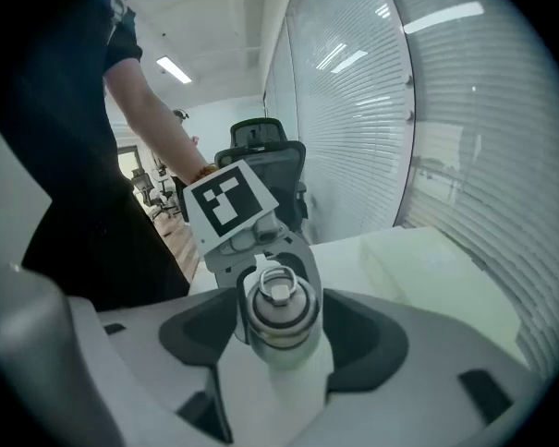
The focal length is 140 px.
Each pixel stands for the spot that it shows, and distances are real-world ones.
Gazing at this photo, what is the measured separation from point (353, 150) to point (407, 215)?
367 mm

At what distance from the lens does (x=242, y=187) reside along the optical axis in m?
0.130

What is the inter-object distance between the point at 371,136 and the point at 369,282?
1.663 feet

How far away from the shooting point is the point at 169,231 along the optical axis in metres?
2.086

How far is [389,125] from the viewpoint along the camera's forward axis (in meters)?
0.322

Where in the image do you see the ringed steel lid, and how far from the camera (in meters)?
(278, 306), 0.087 meters

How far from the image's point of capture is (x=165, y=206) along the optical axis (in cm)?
263.4

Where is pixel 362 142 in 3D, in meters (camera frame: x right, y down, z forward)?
(0.340, -0.330, 0.472)

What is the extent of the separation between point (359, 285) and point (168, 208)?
11.932 feet

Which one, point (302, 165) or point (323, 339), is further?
point (302, 165)

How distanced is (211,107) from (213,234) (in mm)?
4397

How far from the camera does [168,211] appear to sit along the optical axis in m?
2.653

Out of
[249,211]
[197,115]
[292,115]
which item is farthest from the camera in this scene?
[197,115]

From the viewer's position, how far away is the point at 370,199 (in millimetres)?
515

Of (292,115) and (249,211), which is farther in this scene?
(292,115)

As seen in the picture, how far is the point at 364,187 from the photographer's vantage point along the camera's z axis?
534mm

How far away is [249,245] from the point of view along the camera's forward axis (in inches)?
5.69

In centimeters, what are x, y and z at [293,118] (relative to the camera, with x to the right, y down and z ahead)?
(13.6, -102.4, 116.6)
